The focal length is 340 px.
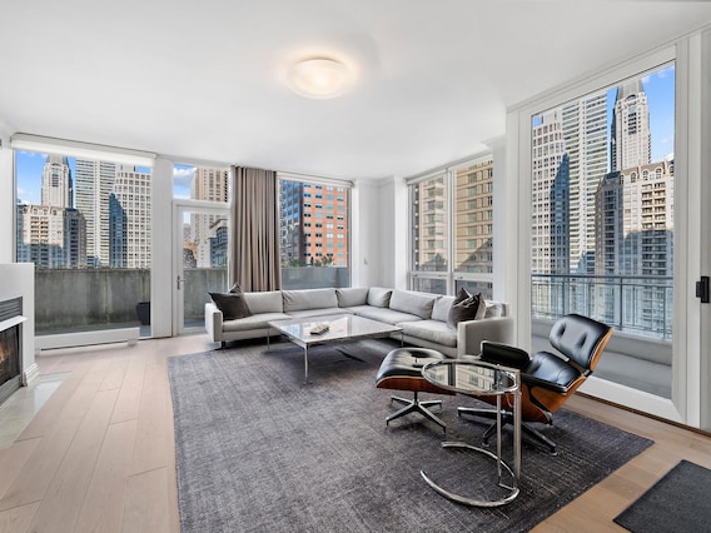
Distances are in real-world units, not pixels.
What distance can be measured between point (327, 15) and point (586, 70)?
2.28 meters

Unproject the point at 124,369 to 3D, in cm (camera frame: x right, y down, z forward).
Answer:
(-252, 112, 360)

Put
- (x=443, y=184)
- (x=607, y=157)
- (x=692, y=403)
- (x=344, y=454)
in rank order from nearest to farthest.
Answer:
(x=344, y=454), (x=692, y=403), (x=607, y=157), (x=443, y=184)

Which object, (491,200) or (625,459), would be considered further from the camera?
(491,200)

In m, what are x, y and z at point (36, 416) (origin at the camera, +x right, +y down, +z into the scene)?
(-2.46, 1.15, 2.52)

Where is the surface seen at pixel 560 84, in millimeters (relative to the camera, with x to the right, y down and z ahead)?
(1875, -1675, 3187)

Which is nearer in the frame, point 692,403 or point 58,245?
point 692,403

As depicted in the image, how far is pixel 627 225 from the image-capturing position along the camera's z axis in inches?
129

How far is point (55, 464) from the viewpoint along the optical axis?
1911mm

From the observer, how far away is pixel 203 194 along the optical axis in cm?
537

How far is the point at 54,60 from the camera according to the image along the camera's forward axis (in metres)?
2.58

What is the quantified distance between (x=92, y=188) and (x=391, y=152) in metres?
4.36

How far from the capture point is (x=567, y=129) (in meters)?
3.53

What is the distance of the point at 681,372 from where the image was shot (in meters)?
2.50

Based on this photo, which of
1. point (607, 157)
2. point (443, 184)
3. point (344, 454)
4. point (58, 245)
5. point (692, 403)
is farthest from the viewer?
point (443, 184)

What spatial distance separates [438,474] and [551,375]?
3.32ft

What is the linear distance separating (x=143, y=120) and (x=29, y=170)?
1.99 meters

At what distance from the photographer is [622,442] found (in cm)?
226

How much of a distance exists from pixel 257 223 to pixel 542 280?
4.20 m

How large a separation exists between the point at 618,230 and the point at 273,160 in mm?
4495

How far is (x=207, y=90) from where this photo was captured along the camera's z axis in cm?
310

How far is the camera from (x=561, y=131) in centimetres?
354

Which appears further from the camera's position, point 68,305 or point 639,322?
point 68,305
